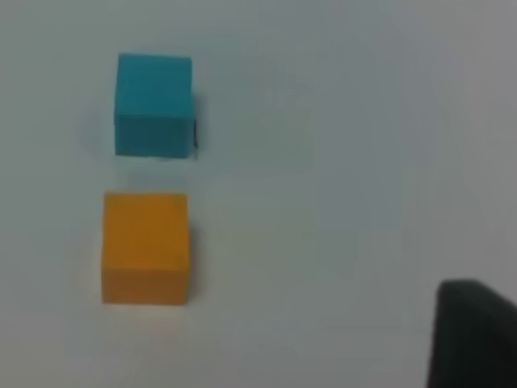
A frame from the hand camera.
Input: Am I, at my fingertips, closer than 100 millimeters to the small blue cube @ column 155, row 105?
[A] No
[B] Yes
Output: [A]
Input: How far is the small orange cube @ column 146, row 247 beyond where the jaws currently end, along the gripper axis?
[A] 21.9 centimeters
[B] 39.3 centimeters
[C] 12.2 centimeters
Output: [A]
